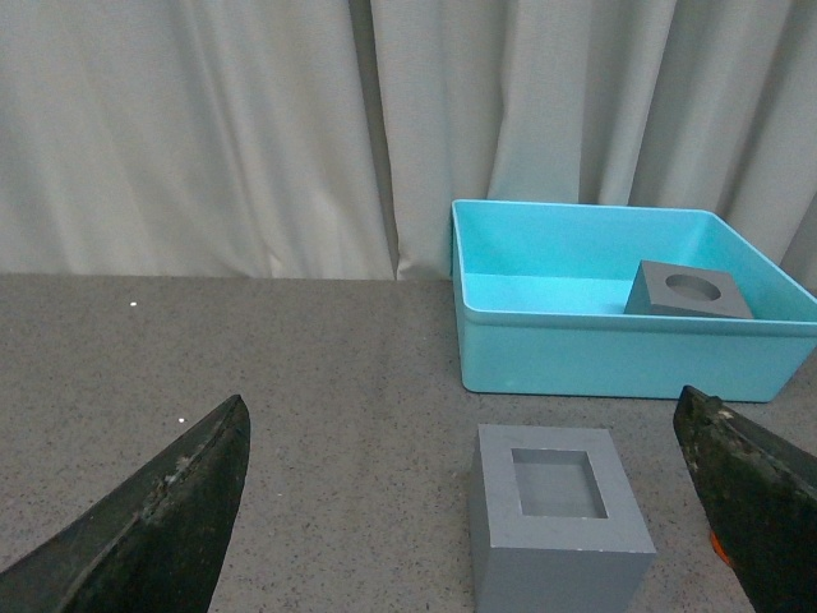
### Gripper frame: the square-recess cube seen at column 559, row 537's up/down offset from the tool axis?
Down: 182 mm.

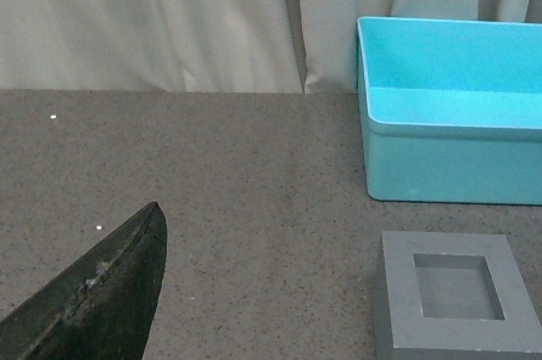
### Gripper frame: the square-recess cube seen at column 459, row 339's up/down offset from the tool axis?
Down: 183 mm.

